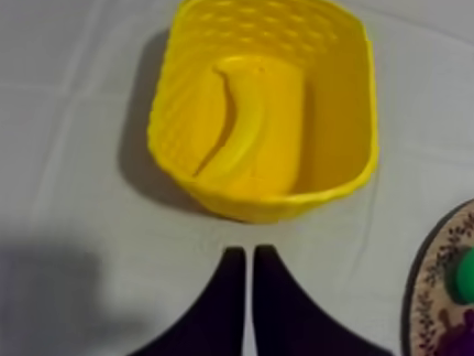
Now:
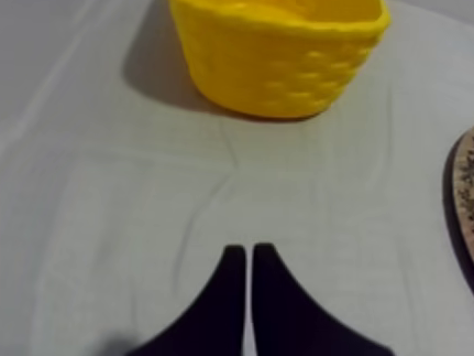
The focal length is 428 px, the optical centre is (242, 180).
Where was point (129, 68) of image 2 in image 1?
[124, 160]
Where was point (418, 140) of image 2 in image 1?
[395, 232]
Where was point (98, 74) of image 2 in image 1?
[95, 165]
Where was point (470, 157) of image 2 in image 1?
[440, 253]
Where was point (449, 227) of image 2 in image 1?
[401, 327]
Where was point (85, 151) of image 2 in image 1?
[93, 263]
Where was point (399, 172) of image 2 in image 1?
[368, 273]
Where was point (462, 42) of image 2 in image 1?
[473, 78]
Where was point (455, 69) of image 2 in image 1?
[457, 124]
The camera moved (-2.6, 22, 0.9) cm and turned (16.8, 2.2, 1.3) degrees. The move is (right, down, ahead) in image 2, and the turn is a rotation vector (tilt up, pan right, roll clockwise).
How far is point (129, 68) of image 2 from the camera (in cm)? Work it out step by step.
In image 1: (124, 160)
Lens distortion: too large to triangulate
Depth ≈ 41.5 cm
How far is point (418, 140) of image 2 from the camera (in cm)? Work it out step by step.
In image 1: (395, 232)
Lens distortion: too large to triangulate
Depth ≈ 40.7 cm
